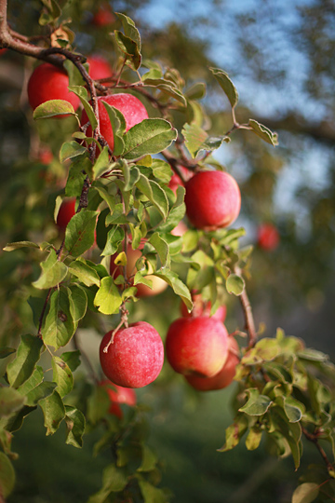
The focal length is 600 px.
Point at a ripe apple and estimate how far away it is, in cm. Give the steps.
Pixel: (124, 107)
Edges: (82, 125), (141, 103)
Apparent size = √((141 − 82)² + (125 − 103)²) = 63 px
Physical size ≈ 7.6 cm
Depth = focal length × physical size / apparent size = 600 × 7.6 / 63 = 72.4 cm
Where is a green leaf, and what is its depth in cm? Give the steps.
Pixel: (59, 320)
Edges: (56, 348), (61, 290)
Apparent size = √((61 − 56)² + (348 − 290)²) = 58 px
Physical size ≈ 6.5 cm
Depth = focal length × physical size / apparent size = 600 × 6.5 / 58 = 67.2 cm
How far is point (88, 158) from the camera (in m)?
0.654
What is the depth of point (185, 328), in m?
0.904
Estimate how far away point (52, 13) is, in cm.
81.9
